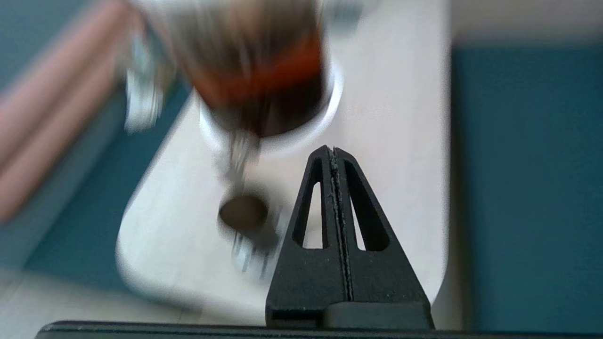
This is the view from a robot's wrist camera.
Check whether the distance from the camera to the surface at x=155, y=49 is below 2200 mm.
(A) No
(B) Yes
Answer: B
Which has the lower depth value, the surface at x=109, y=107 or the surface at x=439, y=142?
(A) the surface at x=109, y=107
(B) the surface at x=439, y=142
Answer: B
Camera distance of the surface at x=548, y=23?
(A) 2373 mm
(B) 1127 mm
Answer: B
